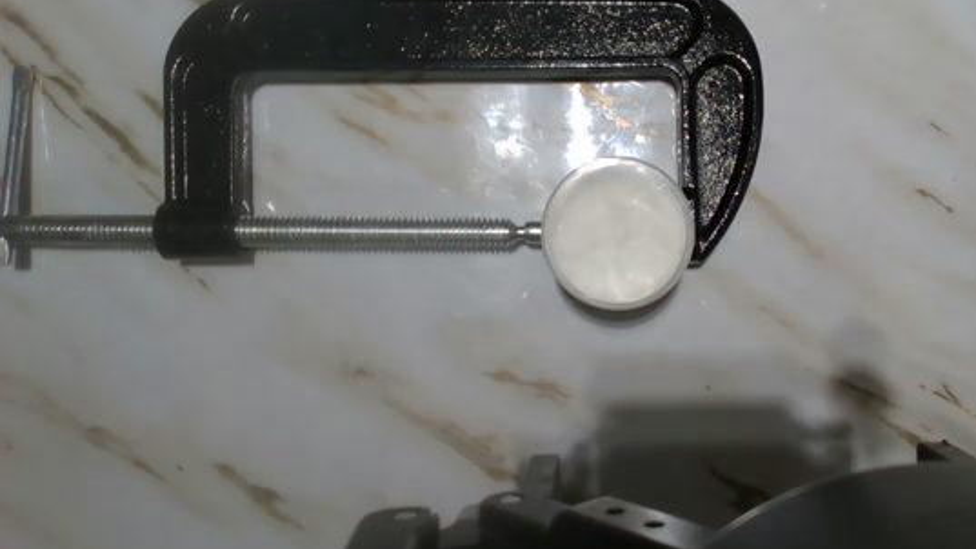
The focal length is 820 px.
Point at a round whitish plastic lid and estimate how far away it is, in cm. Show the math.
Pixel: (620, 219)
Edge pixels: (617, 159), (617, 309)
Apparent size = 309 - 159 = 150 px
Actual size ~ 6.4 cm
Distance = focal length * actual size / apparent size = 820 * 6.4 / 150 = 35.0 cm
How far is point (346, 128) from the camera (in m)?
0.423
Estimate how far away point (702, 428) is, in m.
0.428
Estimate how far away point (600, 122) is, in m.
0.424
